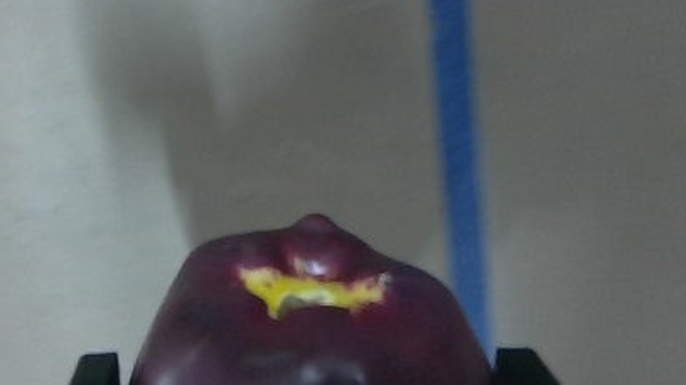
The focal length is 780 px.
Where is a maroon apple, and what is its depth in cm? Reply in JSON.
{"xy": [312, 368], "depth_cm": 13.3}
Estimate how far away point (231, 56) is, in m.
0.199
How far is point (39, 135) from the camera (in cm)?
20.7
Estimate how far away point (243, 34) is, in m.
0.197
